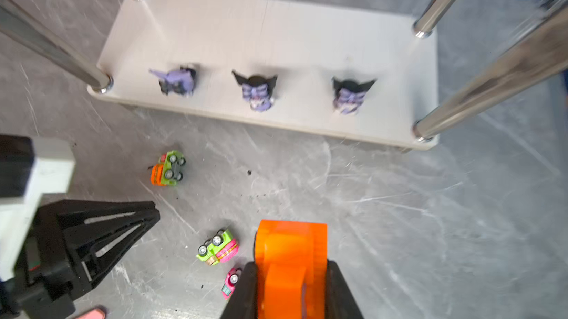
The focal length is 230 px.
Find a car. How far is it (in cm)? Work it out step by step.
Location: (219, 248)
Opposite edges: (209, 239), (227, 261)
Size in pixels = √((227 − 209)² + (261 − 239)²) = 28 px
Actual size ≈ 3.7 cm
Depth = focal length × actual size / size in pixels = 230 × 3.7 / 28 = 30.4 cm
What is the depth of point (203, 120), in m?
0.39
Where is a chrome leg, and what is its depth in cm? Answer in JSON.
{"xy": [17, 22], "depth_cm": 23.0}
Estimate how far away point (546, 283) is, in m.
0.32
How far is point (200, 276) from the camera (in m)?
0.33
